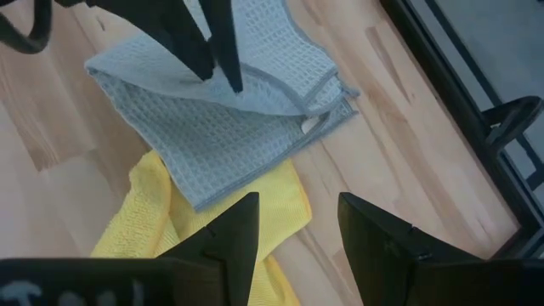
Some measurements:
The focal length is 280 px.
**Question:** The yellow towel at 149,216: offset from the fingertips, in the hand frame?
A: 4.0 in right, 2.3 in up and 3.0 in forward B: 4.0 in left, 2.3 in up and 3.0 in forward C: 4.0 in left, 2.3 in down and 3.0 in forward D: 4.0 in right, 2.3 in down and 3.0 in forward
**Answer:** C

